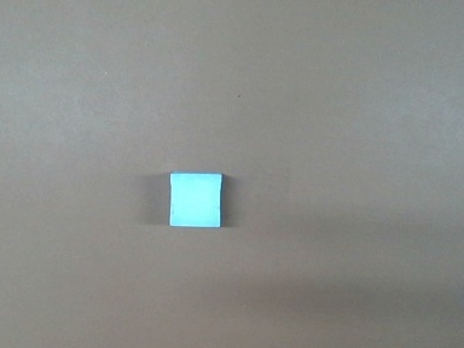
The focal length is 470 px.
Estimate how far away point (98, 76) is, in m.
0.581
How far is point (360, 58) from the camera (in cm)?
56.9
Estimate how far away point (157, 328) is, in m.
0.640
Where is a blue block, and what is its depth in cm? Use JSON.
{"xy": [196, 191], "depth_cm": 54.6}
